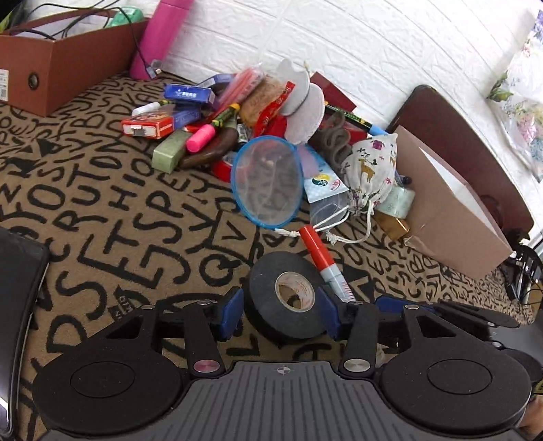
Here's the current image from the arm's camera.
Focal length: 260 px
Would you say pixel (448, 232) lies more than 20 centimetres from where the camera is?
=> Yes
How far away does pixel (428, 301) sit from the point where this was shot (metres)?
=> 0.302 metres
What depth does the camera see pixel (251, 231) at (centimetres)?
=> 24.5 centimetres
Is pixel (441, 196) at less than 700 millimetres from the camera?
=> Yes
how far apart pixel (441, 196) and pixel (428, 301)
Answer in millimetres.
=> 157 millimetres
